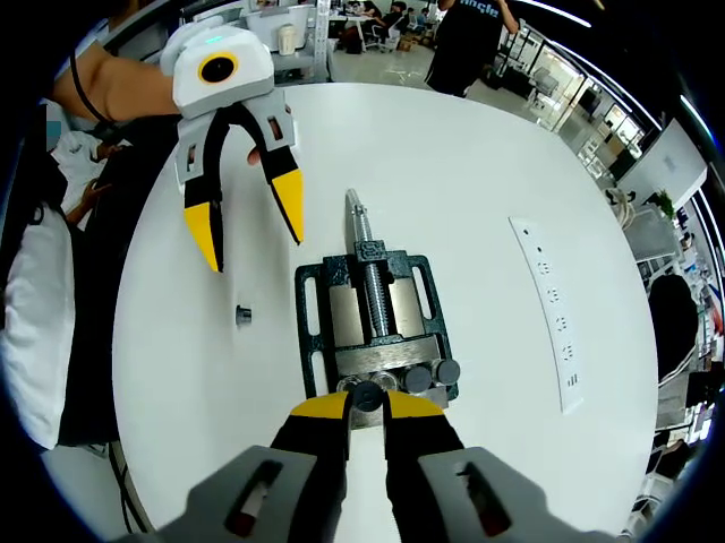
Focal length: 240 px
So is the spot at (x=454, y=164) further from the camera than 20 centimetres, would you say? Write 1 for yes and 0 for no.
1
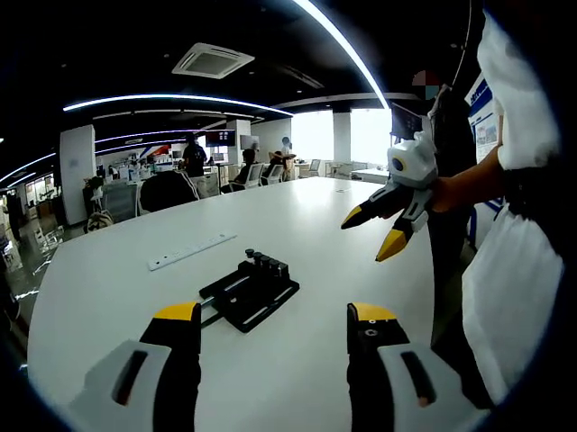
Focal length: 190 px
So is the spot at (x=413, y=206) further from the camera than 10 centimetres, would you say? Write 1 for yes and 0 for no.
1
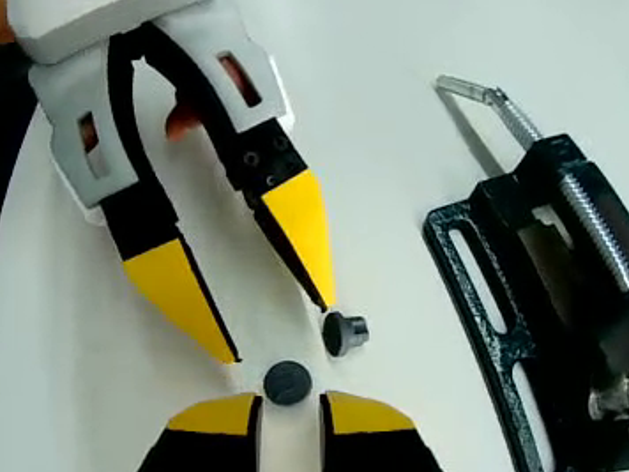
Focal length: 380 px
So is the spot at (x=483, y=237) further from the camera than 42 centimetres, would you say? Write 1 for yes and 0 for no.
0
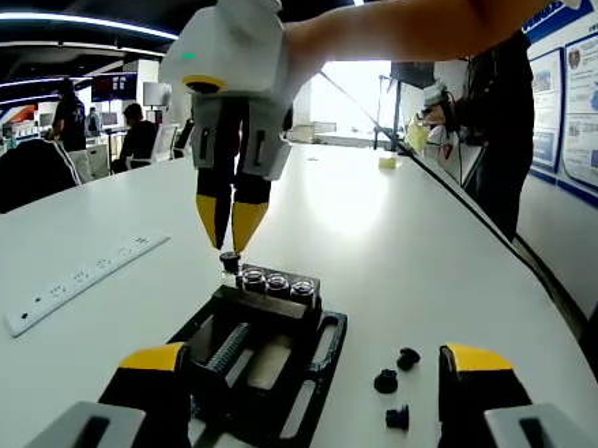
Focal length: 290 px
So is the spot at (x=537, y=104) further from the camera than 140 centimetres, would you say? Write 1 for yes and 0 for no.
1
